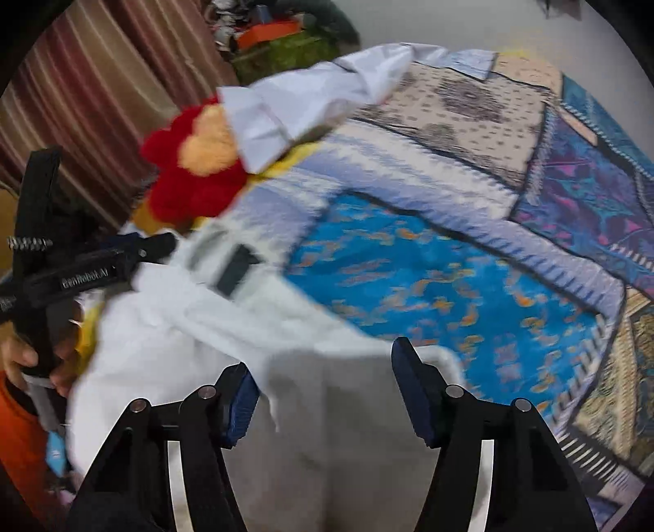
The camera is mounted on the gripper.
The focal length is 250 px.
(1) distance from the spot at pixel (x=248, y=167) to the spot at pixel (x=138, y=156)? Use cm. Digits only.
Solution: 126
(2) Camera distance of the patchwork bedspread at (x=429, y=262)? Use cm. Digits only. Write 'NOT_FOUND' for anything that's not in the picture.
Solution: 18
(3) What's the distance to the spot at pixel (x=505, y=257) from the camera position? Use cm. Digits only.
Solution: 15
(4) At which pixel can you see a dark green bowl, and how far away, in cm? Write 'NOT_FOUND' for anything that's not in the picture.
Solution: NOT_FOUND
